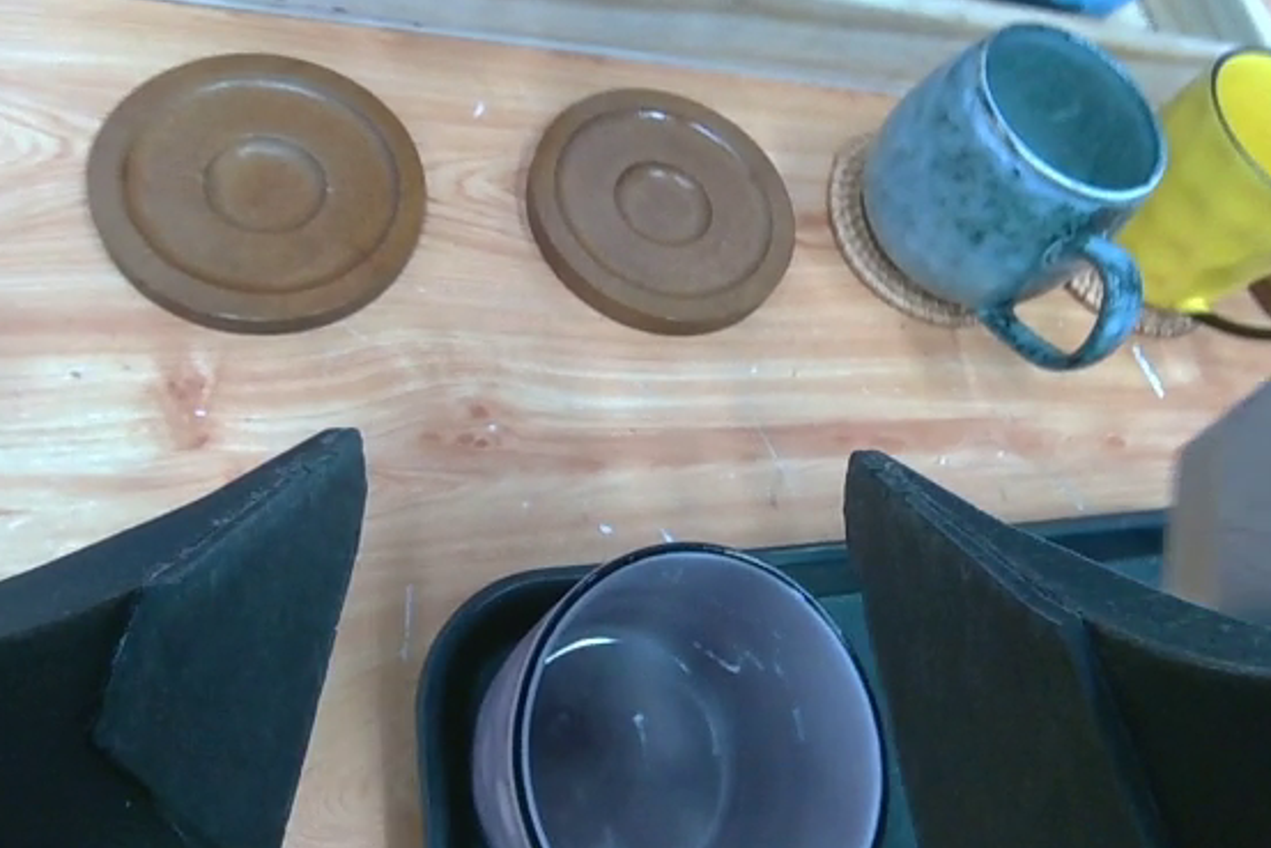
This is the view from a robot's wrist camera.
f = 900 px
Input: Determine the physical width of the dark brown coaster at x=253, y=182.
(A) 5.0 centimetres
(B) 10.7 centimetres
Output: (B)
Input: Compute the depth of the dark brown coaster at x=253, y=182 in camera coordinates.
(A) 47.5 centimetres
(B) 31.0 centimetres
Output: (B)
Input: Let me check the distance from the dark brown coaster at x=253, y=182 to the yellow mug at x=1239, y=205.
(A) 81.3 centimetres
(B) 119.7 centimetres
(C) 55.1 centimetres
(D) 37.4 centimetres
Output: (D)
